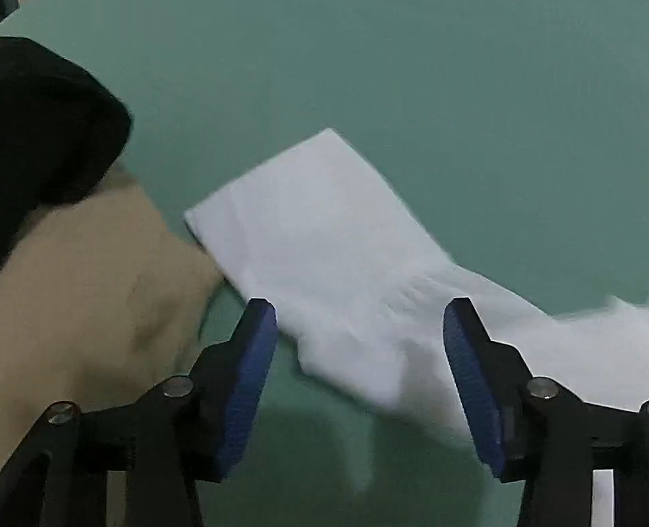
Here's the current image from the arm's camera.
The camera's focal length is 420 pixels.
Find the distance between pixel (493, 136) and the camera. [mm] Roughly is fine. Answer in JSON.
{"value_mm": 210}

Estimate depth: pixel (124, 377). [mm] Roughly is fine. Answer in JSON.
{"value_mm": 112}

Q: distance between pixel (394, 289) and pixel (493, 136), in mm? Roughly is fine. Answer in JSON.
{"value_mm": 117}

